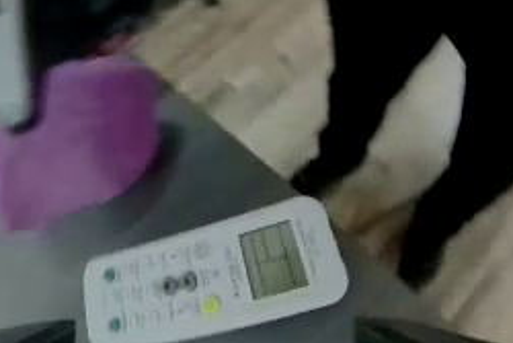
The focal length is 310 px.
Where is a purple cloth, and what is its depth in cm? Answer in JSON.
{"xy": [76, 165], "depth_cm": 13.8}
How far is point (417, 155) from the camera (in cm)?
81.5
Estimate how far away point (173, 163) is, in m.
0.189
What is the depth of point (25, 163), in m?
0.131
